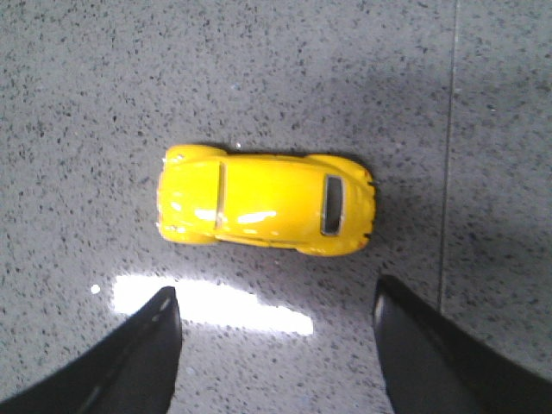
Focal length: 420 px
* **the yellow beetle at <309, 204> grip opening:** 42 mm
* **approx. length of the yellow beetle at <309, 204>:** 102 mm
* **the yellow beetle at <309, 204> camera distance:** 183 mm
